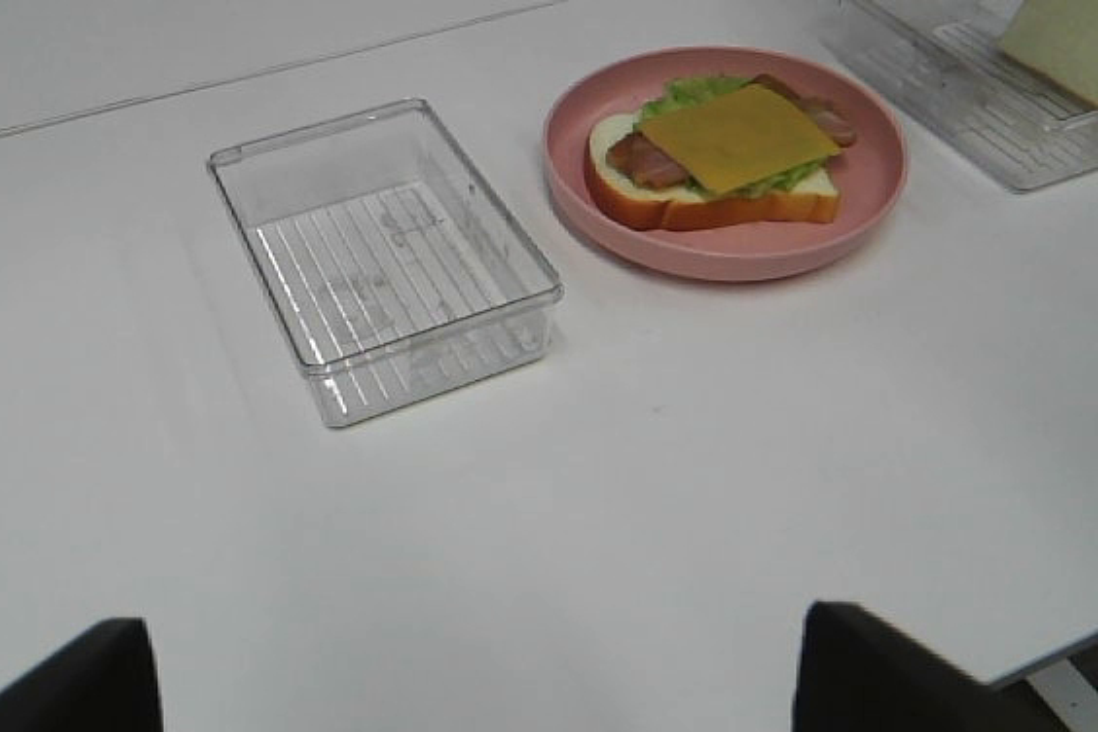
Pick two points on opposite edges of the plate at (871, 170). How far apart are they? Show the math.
Actual size ≈ 20.3 cm
Edges: (546, 164), (906, 164)
Size in the image = 906 - 546 = 360 px
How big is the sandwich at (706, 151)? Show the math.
Actual size ≈ 15.5 cm
Edges: (586, 158), (852, 144)
Size in the image = √((852 - 586)² + (158 - 144)²) = 266 px
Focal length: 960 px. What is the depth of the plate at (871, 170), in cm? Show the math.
Distance = focal length · actual size / size in the image = 960 · 20.3 / 360 = 54.1 cm
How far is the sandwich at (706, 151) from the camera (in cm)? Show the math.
Distance = focal length · actual size / size in the image = 960 · 15.5 / 266 = 55.9 cm
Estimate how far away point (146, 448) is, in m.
0.464
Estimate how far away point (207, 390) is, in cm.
48.8
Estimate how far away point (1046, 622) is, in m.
0.389
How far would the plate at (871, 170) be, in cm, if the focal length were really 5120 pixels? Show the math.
Distance = focal length · actual size / size in the image = 5120 · 20.3 / 360 = 288.7 cm
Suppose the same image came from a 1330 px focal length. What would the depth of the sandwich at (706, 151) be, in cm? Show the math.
Distance = focal length · actual size / size in the image = 1330 · 15.5 / 266 = 77.5 cm
